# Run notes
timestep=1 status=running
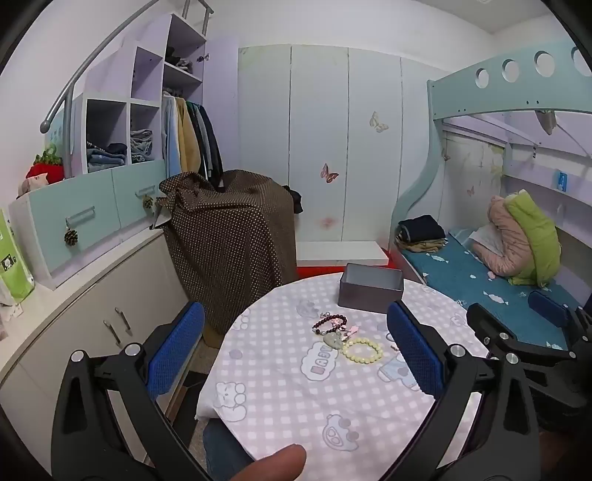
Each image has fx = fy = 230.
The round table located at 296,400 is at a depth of 11 inches.
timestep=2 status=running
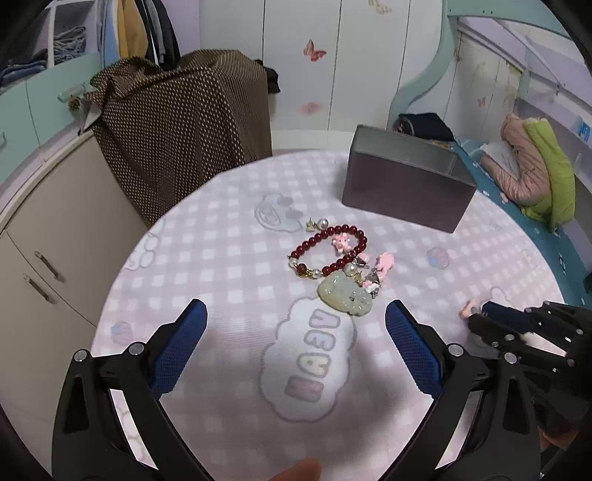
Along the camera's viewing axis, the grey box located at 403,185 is 8 inches out.
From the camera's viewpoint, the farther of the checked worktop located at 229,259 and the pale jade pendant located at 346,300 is the checked worktop.
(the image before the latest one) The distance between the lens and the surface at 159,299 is 31 inches.
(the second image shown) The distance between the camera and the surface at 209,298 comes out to 6 inches.
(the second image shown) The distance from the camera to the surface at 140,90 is 16 inches.
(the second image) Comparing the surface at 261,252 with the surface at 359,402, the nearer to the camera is the surface at 359,402.
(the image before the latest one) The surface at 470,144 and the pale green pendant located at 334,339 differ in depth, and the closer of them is the pale green pendant located at 334,339.
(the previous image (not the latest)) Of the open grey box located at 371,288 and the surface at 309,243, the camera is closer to the open grey box located at 371,288.
